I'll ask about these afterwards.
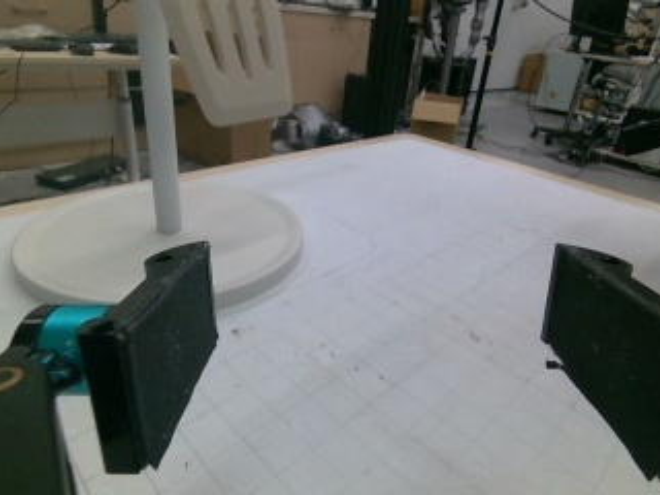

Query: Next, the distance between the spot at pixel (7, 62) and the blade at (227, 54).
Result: about 133.7 centimetres
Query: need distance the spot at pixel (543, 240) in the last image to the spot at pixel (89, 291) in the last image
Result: about 37.2 centimetres
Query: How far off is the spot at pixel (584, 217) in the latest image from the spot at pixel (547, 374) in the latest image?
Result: about 28.6 centimetres
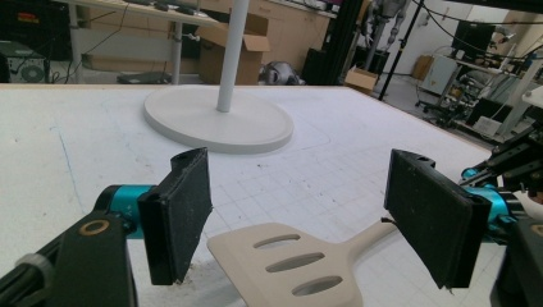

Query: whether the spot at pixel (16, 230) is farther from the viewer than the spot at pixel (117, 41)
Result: no
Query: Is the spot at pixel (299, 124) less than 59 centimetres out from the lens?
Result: yes
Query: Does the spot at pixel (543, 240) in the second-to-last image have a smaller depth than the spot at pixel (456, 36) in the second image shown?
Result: yes
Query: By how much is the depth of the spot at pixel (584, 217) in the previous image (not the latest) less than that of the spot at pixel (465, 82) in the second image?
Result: 301.5 centimetres
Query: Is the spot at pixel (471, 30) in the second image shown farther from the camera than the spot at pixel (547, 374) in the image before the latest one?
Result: yes
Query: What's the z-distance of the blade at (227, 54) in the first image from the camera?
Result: about 24.3 centimetres
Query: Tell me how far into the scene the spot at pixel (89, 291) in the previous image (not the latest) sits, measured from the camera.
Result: about 27.1 centimetres
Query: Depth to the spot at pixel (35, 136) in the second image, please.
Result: about 26.7 centimetres
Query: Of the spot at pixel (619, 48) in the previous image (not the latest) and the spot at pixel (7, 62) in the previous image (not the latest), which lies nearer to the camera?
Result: the spot at pixel (7, 62) in the previous image (not the latest)
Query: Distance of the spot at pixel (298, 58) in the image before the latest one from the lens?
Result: about 309.0 centimetres
